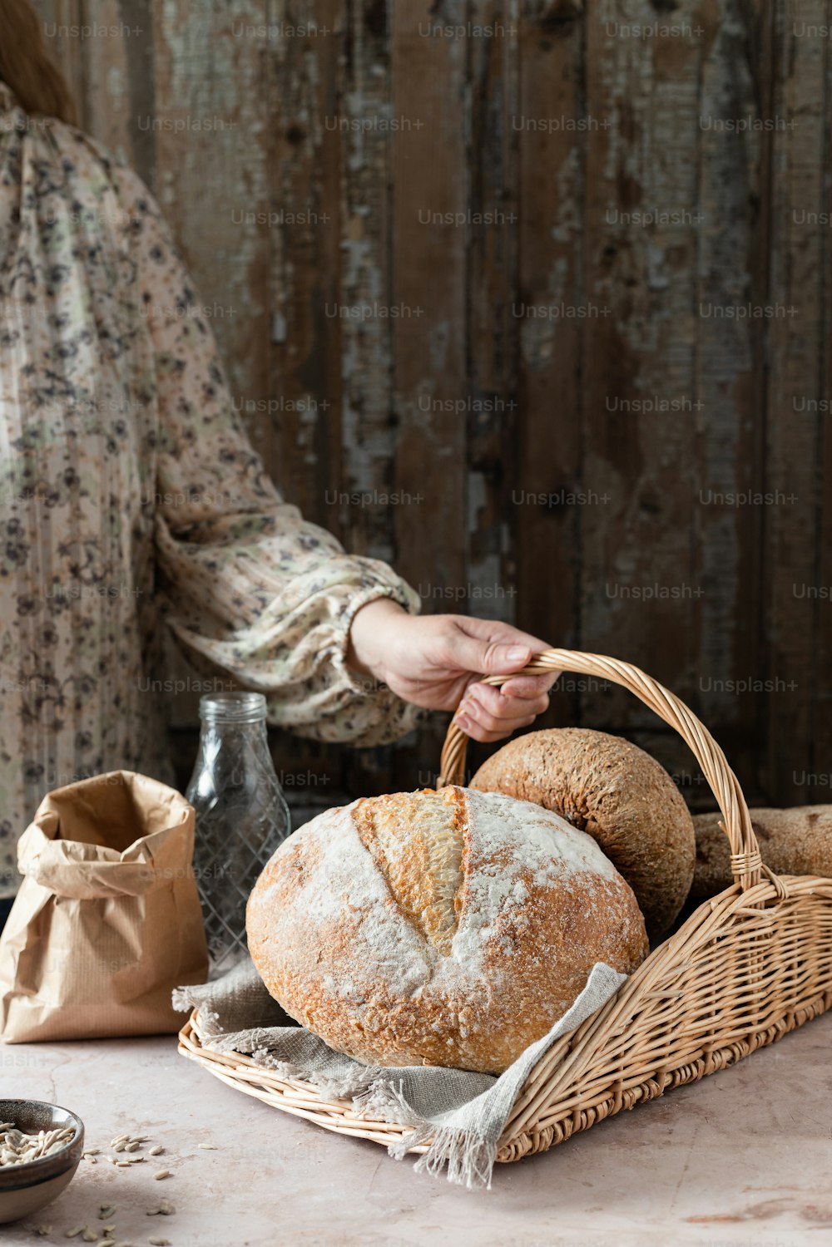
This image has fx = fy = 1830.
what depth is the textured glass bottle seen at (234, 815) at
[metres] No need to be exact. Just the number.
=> 1.38
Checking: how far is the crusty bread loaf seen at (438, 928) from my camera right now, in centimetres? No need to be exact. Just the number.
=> 115
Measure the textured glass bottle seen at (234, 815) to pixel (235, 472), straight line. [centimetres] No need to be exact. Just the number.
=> 38
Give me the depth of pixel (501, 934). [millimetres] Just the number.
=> 1142
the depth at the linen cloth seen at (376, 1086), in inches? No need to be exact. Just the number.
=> 45
